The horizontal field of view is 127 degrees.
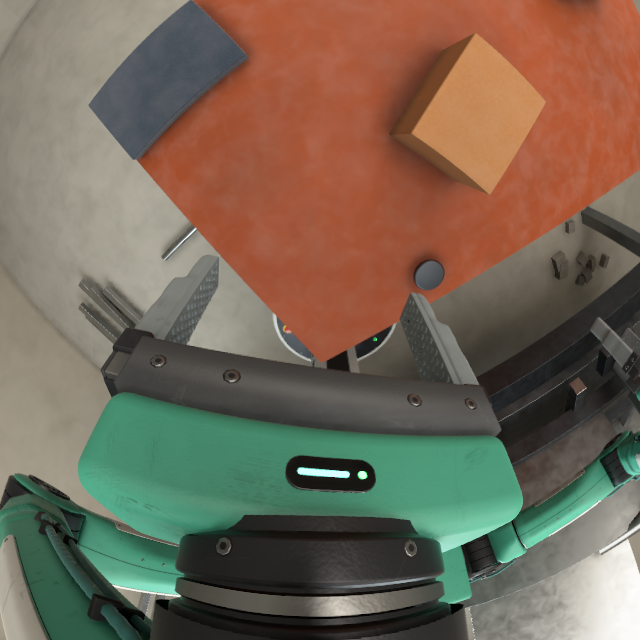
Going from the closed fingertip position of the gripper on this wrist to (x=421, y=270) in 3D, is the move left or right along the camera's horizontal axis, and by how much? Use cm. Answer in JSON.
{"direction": "right", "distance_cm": 16.7}

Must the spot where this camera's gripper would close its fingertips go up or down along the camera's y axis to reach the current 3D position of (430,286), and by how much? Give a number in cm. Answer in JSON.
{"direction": "up", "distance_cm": 3.8}

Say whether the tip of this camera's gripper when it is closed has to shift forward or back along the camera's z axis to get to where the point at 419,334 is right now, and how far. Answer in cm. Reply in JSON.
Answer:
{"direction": "back", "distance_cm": 1.9}

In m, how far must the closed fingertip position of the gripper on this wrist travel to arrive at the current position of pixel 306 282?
0.316

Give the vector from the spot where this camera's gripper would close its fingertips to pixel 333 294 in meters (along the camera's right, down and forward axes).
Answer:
(0.026, -0.025, 0.327)

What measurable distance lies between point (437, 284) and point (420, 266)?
4.9 cm

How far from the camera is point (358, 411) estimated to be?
70 millimetres

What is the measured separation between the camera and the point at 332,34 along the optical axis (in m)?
0.254

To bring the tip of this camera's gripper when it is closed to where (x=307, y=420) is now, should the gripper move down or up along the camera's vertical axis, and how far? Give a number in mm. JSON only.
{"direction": "down", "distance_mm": 42}

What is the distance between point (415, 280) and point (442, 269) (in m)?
0.050

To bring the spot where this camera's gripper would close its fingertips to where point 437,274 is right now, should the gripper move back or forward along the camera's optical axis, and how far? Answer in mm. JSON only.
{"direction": "forward", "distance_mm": 285}

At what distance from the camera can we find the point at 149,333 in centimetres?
8.8

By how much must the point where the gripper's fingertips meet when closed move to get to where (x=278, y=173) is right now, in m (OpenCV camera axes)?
(-0.056, -0.190, 0.209)

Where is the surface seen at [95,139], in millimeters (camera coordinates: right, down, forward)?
(-1134, -912, 947)

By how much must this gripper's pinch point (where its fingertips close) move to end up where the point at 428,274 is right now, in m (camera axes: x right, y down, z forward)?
(0.181, -0.056, 0.285)

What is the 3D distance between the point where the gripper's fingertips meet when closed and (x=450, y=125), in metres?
0.266

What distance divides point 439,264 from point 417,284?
50mm

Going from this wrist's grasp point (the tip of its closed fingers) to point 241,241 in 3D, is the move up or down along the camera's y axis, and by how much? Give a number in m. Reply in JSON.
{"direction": "up", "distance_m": 0.104}

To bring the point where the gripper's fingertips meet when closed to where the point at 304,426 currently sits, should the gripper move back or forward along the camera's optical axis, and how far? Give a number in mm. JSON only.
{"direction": "back", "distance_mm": 98}

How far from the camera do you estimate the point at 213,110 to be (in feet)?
1.020
